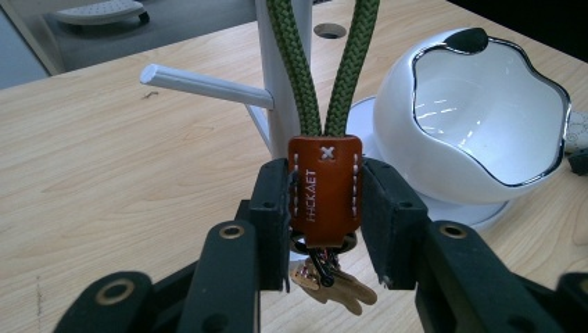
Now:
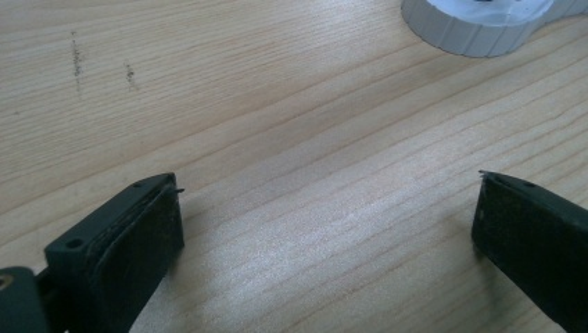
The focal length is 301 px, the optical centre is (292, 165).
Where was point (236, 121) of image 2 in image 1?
out of view
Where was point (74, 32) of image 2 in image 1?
[39, 277]
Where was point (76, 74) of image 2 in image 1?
[39, 314]
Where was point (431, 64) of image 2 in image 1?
hidden
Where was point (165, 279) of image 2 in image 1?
out of view
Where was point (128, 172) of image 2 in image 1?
out of view
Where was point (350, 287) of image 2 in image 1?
out of view
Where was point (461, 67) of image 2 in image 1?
hidden
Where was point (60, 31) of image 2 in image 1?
[29, 277]
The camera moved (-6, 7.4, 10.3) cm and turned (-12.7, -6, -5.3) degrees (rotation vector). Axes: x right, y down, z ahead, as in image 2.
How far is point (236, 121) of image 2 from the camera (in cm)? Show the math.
Match in image 1: out of view, so can't triangulate
Depth: about 11.4 cm
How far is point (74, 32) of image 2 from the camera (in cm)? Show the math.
Match in image 1: (39, 277)
Lens distortion: small
Without the rotation = (39, 277) rotated by (12.7, 6, 5.3) degrees = (93, 181)
Shift in y = 181 - 32 = 149 px
Pixels from centre = 181 - 165 = 16 px
Depth = (focal length * move down - pixels from centre * move ahead) / shift = (301 * 7.4 - 16 * 10.3) / 149 = (2227.4 - 164.8) / 149 = 2062.6 / 149 = 13.8 cm
